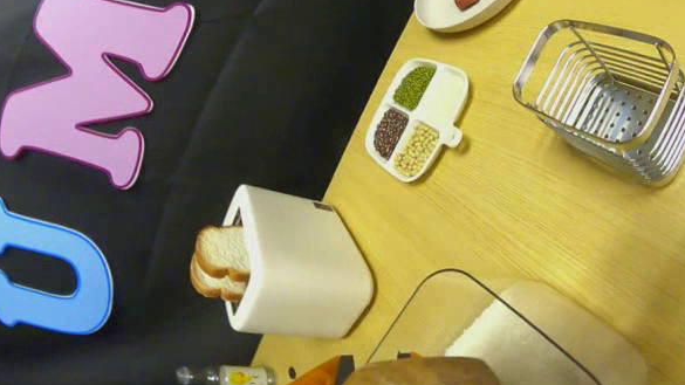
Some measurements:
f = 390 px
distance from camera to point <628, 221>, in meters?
Point <628, 221> is at a depth of 0.221 meters.

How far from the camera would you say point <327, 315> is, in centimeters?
Seen from the camera, point <327, 315> lies at a depth of 43.3 centimeters.

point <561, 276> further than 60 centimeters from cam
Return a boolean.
false

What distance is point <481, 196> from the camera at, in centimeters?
The z-distance from the camera to point <481, 196> is 35.9 centimeters.

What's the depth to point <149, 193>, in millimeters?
Point <149, 193> lies at roughly 603 millimeters from the camera.

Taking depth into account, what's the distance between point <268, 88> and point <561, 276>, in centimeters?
Measured point to point, point <268, 88> and point <561, 276> are 56.3 centimeters apart.

